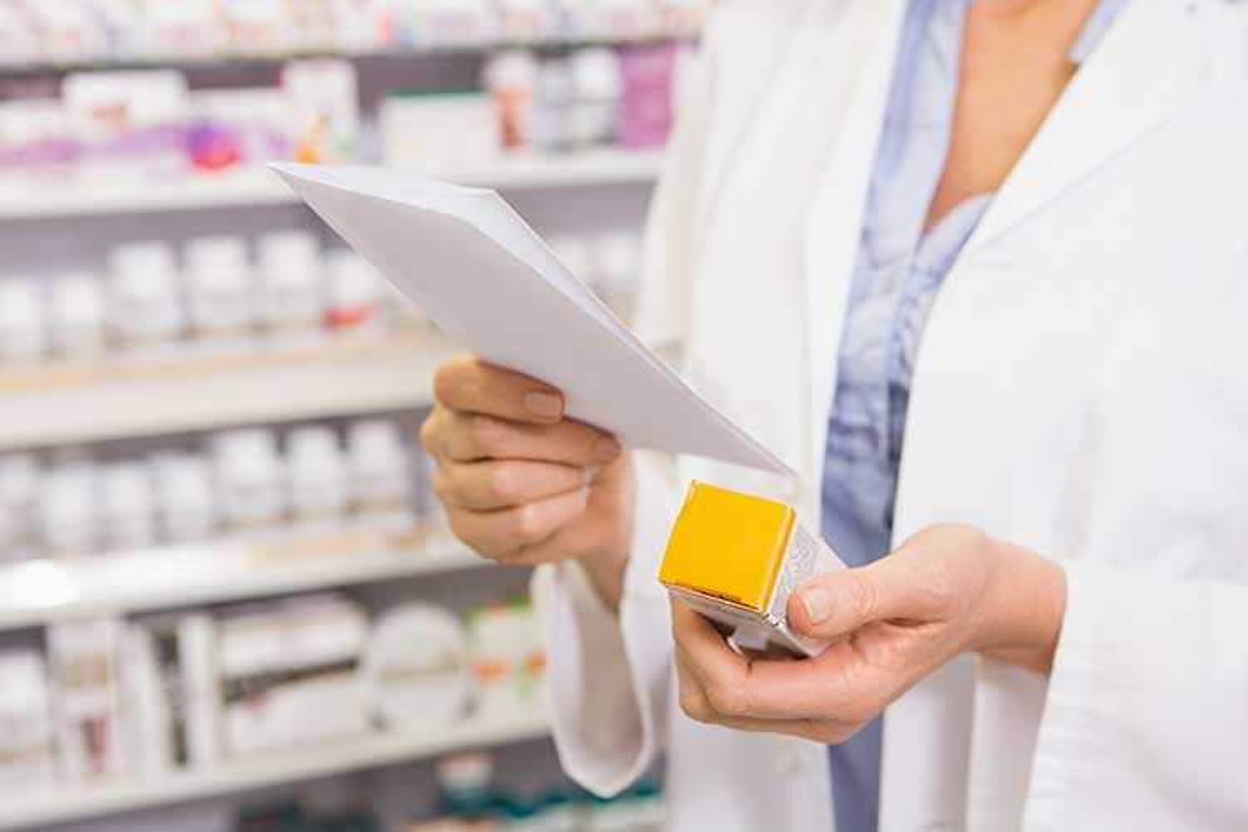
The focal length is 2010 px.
How long is the pink product package at 646,94 in reality? Answer: 0.3 feet
How long is the medicine bottle at 220,292, as best you can tell? Answer: 0.3 feet
To pick up the blurred product package at 292,673, how wide is it across? Answer: 0.5 feet
